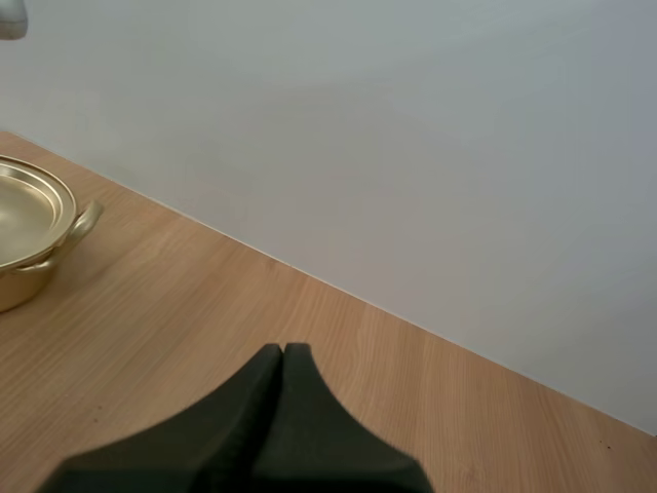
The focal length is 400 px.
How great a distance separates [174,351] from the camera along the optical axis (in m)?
0.361

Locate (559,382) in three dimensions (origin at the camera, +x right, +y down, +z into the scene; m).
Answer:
(0.290, 0.167, 0.500)

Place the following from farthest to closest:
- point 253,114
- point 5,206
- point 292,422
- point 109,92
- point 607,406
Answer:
point 607,406
point 109,92
point 253,114
point 5,206
point 292,422

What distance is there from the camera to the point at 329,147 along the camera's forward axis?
0.420m

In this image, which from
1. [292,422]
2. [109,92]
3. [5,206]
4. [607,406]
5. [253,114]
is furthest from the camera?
[607,406]

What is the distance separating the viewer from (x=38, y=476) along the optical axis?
0.258 meters

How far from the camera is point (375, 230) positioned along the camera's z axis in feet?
1.499

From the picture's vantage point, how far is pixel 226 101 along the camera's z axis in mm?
424

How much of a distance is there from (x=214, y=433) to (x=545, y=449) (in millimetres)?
480

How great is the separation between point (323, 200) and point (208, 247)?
0.155 meters

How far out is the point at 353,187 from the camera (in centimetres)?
43.7

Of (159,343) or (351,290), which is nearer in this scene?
(159,343)

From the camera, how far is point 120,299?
385 mm

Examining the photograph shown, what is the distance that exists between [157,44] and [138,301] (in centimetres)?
26.6

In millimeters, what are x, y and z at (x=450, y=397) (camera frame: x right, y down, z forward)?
(131, 162, 435)

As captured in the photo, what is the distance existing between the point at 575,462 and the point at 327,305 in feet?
1.046

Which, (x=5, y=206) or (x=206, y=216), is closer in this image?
(x=5, y=206)

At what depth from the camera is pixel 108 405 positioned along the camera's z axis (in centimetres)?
30.6

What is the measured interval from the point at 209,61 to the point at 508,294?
41.1cm

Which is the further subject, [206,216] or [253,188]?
[206,216]

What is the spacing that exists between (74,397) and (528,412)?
46.1 centimetres

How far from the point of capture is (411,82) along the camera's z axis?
36.7 cm

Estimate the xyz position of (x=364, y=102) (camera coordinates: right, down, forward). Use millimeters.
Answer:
(33, -145, 387)
